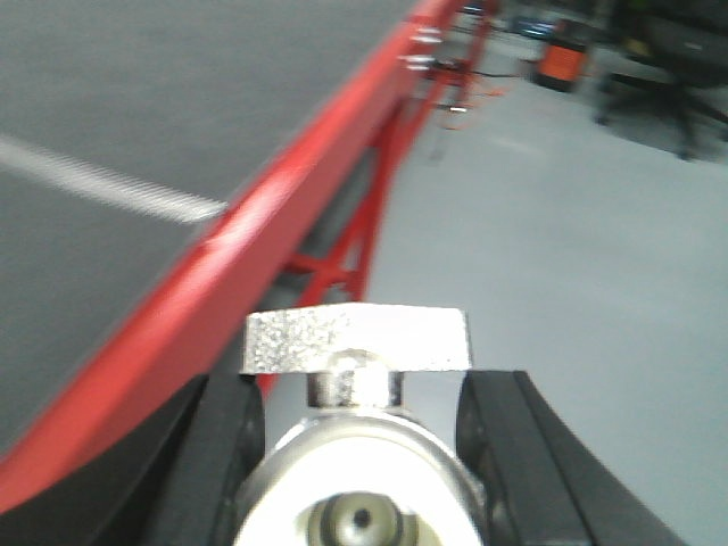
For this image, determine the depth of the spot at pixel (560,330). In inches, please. 82.1 inches
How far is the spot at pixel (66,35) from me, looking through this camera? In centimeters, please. 76.6 centimeters
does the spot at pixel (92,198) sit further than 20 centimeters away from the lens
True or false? true
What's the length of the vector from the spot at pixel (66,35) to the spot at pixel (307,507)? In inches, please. 33.1 inches
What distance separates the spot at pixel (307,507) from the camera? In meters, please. 0.090 meters
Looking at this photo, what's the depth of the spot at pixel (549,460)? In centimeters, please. 8.6 centimeters
